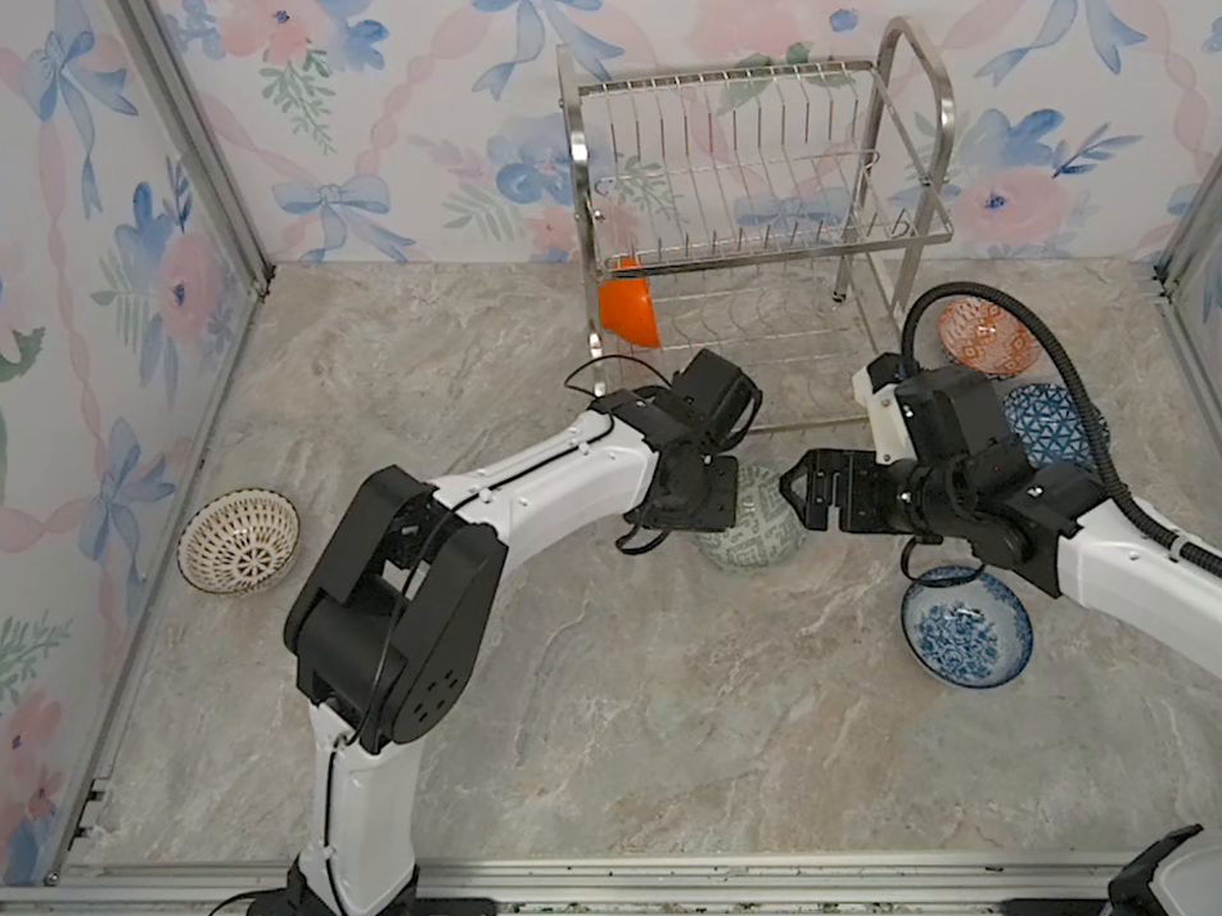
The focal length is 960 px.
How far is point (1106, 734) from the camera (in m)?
0.867
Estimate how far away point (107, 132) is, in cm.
93.0
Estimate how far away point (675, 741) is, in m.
0.865
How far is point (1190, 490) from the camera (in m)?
1.025
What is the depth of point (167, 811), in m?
0.828
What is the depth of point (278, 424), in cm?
107.9
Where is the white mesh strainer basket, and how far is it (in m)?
(237, 540), 0.967 m
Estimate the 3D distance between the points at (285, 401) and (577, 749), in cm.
52.6
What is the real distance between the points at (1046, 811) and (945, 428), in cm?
39.6
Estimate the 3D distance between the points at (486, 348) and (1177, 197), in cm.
86.4
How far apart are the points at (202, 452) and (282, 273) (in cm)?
25.7
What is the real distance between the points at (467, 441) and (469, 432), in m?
0.019
